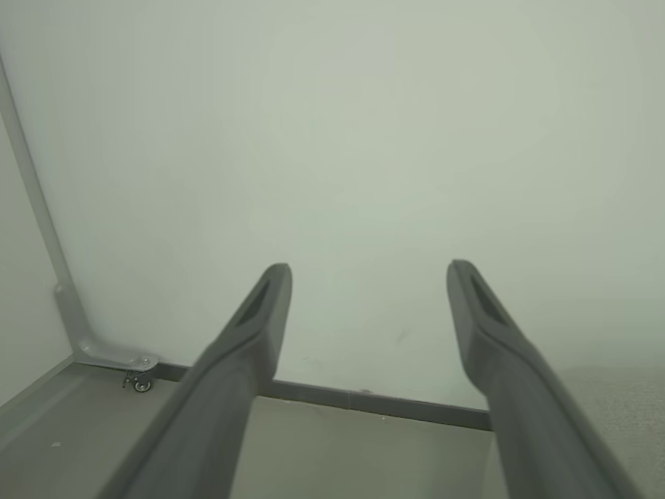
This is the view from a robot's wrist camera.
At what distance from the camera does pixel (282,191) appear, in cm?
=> 68.1 cm
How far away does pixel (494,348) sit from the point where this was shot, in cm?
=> 7.9 cm
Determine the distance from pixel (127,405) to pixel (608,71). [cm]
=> 103.4 cm
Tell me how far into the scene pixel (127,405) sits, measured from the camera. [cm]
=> 85.8 cm
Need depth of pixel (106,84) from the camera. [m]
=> 0.717 m
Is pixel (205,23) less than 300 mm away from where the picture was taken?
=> nope
